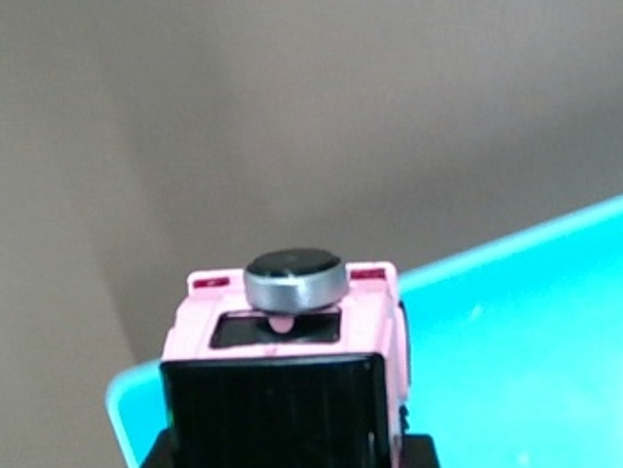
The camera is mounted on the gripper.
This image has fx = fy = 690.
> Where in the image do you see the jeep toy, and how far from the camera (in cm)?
(x=292, y=367), 13 cm
